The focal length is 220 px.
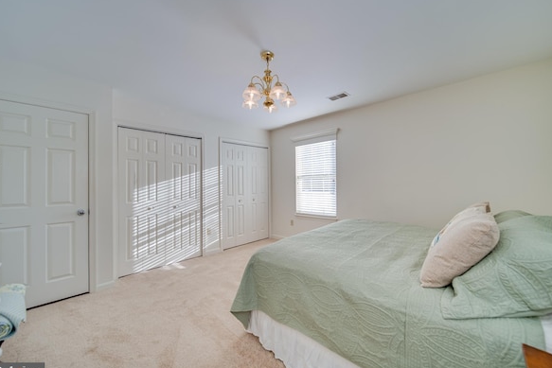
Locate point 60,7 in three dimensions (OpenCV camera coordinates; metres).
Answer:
(-1.43, -1.18, 1.49)

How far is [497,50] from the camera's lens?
1913 mm

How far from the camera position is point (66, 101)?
7.93 ft

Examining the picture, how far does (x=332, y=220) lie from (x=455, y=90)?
245 cm

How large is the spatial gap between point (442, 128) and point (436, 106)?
285 mm

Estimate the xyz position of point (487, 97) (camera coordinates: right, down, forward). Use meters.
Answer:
(2.35, -0.96, 2.34)

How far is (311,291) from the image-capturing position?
129 cm

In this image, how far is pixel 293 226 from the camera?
4394 mm

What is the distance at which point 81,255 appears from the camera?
250 cm

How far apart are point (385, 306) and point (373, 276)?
0.19 meters

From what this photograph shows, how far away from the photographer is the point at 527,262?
0.81 m

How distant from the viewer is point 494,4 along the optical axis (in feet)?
4.64

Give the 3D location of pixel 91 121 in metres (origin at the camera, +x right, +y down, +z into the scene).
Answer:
(-2.09, -0.71, 2.55)

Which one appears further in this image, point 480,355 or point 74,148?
point 74,148

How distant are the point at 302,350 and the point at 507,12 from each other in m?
2.68

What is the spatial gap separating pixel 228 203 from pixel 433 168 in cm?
322

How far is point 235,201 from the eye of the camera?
13.7 feet

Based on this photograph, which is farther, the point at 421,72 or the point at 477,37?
the point at 421,72

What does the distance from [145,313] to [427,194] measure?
341cm

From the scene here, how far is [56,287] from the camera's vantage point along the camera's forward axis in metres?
2.34

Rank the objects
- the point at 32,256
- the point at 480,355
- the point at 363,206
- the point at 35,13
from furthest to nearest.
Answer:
1. the point at 363,206
2. the point at 32,256
3. the point at 35,13
4. the point at 480,355

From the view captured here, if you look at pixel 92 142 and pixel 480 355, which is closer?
pixel 480 355

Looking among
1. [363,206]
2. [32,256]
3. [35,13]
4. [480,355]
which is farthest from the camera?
[363,206]
